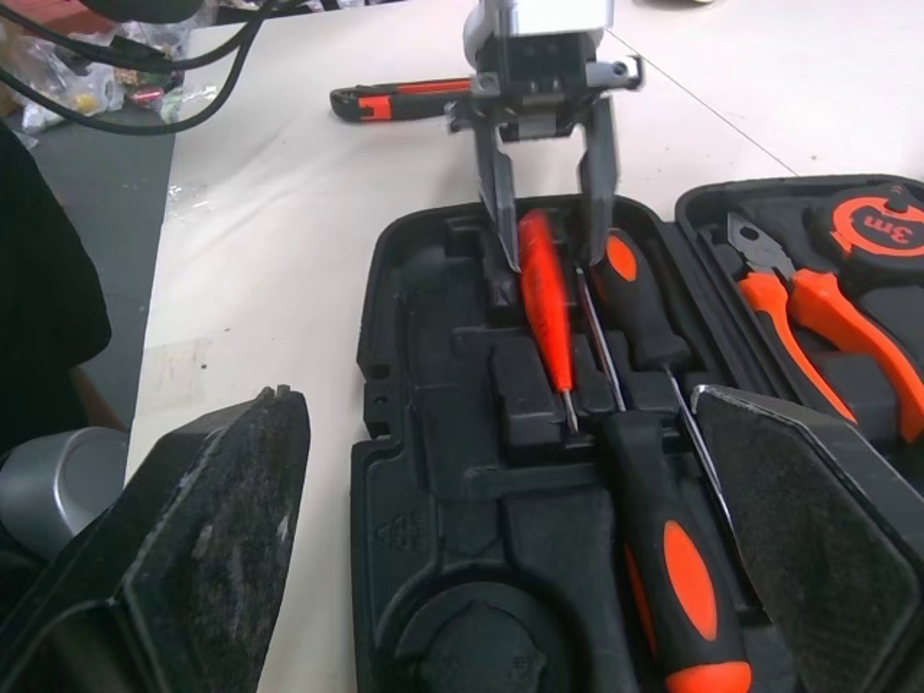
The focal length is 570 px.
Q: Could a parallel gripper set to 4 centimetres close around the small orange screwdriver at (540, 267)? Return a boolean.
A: True
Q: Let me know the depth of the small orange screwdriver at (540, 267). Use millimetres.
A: Approximately 257 millimetres.
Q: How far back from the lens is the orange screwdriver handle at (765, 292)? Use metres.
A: 0.241 metres.
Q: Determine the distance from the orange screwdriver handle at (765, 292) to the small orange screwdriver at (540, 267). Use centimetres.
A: About 9.7 centimetres, straight-line.
